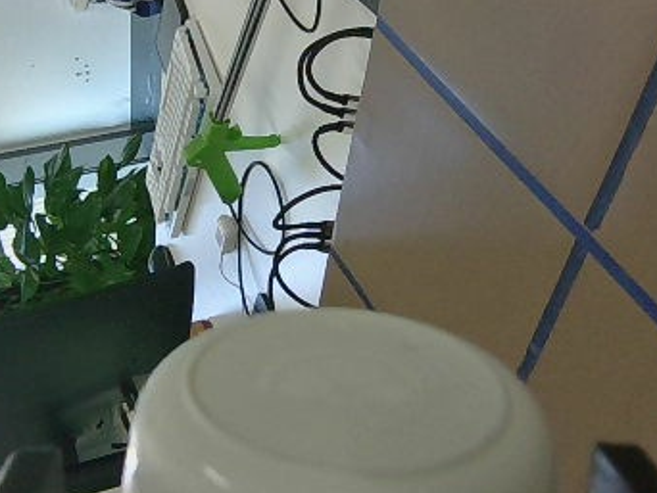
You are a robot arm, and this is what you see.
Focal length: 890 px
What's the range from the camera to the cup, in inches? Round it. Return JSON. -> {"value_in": 4}
